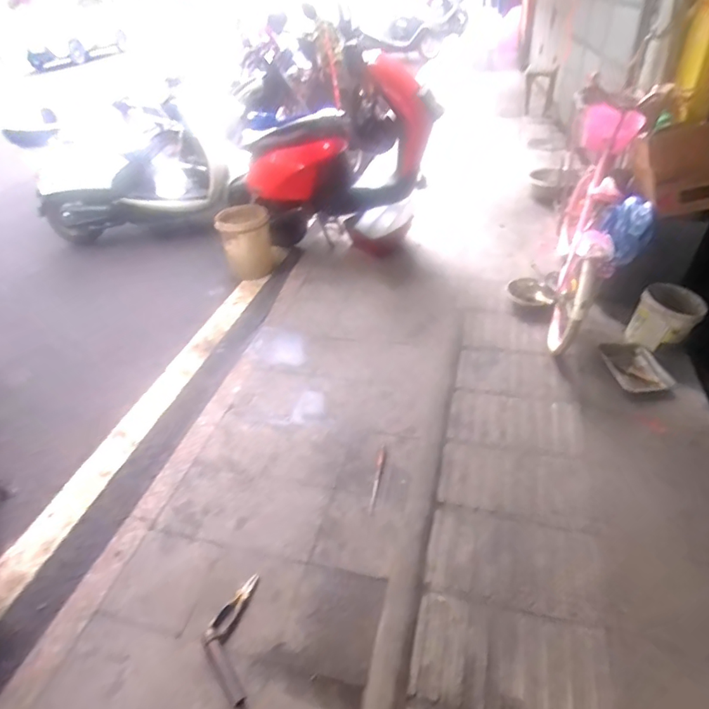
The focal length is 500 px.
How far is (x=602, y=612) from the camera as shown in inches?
55.47

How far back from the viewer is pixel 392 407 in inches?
82.45

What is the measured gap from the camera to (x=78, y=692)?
1299 mm

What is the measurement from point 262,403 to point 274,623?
0.918 m

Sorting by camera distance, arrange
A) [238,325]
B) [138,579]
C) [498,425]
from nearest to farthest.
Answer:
[138,579], [498,425], [238,325]

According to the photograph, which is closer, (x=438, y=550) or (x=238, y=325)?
(x=438, y=550)

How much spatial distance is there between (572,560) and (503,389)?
2.447ft

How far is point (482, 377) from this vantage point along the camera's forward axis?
2182 mm

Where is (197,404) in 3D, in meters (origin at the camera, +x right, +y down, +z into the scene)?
(-0.664, 0.213, 2.098)

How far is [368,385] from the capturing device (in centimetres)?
221.5

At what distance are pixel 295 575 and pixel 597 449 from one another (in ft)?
3.840

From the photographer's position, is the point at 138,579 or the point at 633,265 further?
the point at 633,265

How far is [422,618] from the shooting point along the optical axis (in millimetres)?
1425

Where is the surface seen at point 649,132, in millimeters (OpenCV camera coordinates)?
(1380, -1039, 2323)

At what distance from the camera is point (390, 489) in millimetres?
1701

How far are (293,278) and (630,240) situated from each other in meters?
1.682

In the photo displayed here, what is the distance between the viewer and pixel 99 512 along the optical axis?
1717mm

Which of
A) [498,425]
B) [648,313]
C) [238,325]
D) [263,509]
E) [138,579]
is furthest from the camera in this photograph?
[238,325]

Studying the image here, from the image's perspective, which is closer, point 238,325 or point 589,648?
point 589,648

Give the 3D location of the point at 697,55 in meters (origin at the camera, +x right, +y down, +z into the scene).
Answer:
(1.517, -1.321, 2.190)

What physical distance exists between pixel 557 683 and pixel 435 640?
32.1 cm

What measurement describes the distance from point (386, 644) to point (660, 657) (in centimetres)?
73.6

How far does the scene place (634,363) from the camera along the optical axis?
2.126 metres
